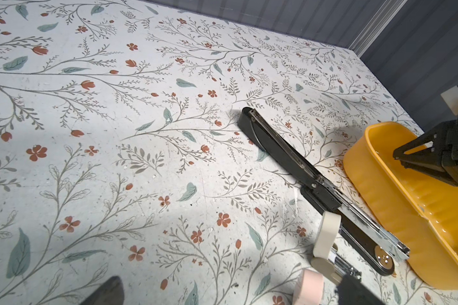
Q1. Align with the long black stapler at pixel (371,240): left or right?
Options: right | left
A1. right

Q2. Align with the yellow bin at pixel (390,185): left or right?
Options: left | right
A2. right

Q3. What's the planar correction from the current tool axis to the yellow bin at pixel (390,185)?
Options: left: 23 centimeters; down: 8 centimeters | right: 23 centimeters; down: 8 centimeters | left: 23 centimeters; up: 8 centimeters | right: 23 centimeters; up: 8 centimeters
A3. right: 23 centimeters; down: 8 centimeters

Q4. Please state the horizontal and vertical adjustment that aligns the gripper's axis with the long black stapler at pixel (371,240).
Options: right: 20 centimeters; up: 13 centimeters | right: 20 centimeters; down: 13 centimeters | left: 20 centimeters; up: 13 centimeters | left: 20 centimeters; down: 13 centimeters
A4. right: 20 centimeters; down: 13 centimeters

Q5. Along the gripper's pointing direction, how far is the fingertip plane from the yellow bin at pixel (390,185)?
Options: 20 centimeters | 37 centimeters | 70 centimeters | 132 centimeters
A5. 20 centimeters

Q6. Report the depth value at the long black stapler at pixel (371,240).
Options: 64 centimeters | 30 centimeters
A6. 30 centimeters

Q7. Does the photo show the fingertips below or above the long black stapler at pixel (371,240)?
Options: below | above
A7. below

